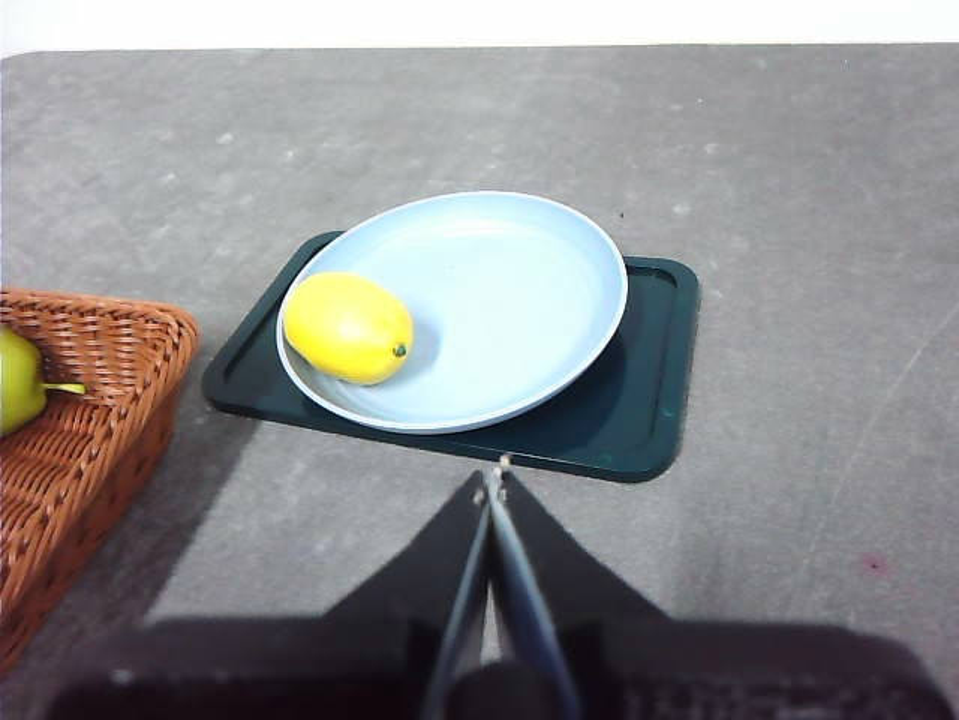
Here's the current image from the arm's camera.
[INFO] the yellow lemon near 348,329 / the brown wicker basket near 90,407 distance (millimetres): 168
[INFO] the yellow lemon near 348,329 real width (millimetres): 70
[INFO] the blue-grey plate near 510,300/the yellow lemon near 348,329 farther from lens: blue-grey plate
